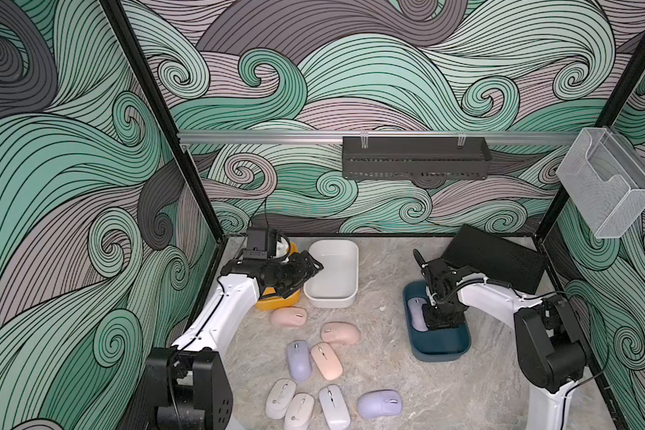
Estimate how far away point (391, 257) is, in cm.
118.2
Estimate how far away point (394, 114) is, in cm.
93.4
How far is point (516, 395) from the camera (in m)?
0.870
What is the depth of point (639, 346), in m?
0.839
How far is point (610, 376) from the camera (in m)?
0.933
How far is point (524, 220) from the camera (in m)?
1.247
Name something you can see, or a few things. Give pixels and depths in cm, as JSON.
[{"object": "purple slim mouse", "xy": [299, 360], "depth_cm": 90.9}, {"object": "white mouse", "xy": [298, 418], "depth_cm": 80.8}, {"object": "pale lilac white mouse", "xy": [332, 402], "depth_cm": 83.4}, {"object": "pink rounded mouse", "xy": [339, 333], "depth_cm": 95.2}, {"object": "white mouse", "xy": [283, 391], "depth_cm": 85.2}, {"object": "pink mouse near yellow box", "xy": [281, 316], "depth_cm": 100.1}]
